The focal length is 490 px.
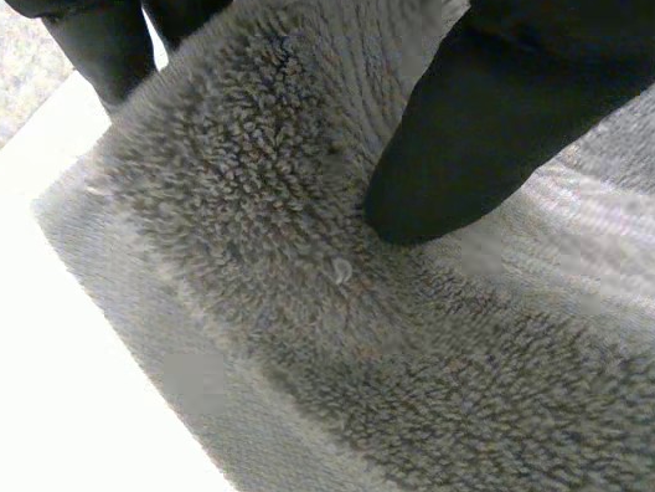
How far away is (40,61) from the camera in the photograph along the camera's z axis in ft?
1.597

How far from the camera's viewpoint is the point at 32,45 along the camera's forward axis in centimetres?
47.9

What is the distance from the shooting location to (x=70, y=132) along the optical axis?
1.449 feet

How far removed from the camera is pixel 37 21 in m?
0.475
